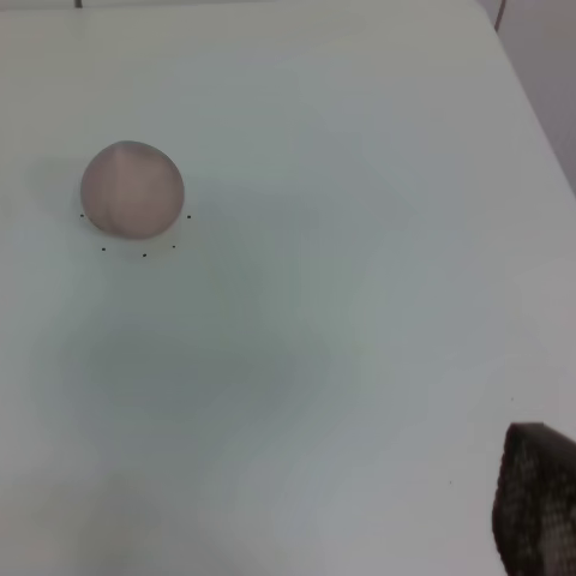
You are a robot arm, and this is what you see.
Q: How wide does the peach @ x=131, y=187 measure?
A: 66 mm
B: 19 mm
C: 36 mm
A: A
Q: From the camera, how far is the peach @ x=131, y=187?
A: 295 mm
B: 683 mm
C: 449 mm
A: C
